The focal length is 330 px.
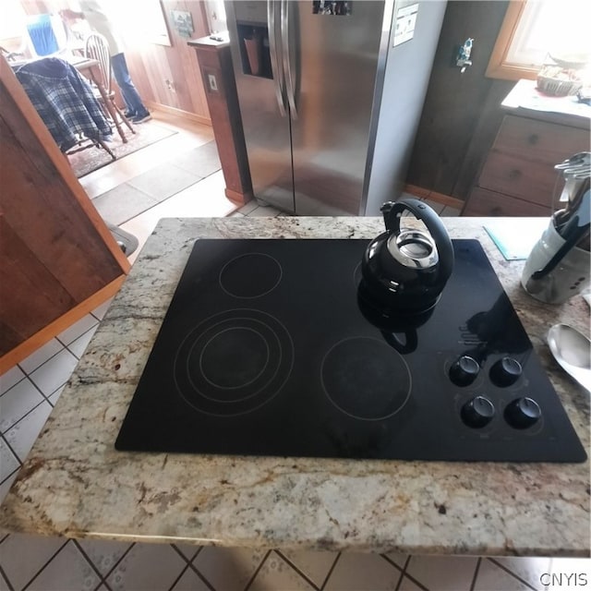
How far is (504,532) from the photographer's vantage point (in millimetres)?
440

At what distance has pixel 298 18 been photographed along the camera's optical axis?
4.80ft

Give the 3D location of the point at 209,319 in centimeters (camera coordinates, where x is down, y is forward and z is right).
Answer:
(5, 70, -18)

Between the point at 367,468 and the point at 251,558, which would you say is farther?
the point at 251,558

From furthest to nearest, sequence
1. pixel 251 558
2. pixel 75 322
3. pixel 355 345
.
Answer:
1. pixel 75 322
2. pixel 251 558
3. pixel 355 345

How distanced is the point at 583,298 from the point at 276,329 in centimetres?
66

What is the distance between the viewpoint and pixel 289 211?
2449mm

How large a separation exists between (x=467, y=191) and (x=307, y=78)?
1.35m

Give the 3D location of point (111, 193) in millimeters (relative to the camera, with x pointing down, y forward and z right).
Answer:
(-849, 2775, -1532)

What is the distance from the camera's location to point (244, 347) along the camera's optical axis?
0.65m

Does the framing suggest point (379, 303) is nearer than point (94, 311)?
Yes

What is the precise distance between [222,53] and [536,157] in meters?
1.73

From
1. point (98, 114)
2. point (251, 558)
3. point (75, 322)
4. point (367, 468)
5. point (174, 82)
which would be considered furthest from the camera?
point (174, 82)

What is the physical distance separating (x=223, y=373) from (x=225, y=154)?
7.08ft

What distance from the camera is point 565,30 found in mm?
1674

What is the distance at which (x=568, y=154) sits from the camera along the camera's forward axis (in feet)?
4.94

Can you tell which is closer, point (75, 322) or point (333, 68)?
point (333, 68)

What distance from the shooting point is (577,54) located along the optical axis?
5.09 feet

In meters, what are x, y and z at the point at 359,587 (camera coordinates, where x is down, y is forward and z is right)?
(0.90, 1.03, 0.20)

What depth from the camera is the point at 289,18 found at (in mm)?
1469

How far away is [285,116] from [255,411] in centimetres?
175

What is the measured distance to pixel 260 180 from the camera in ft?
7.81

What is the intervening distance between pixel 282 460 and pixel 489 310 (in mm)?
510
